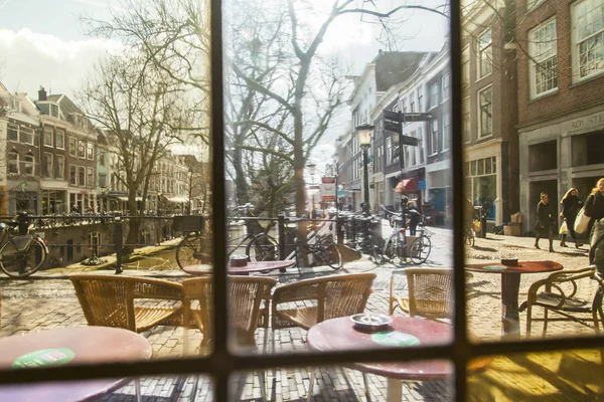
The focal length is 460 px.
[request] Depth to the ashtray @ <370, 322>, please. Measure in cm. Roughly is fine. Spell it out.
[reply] two hundred two centimetres
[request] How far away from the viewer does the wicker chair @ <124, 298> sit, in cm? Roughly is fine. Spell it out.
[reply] two hundred sixty-four centimetres
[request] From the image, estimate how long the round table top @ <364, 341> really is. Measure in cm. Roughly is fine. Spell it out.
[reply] fifty-seven centimetres
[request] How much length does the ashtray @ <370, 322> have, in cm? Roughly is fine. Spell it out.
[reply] eighteen centimetres
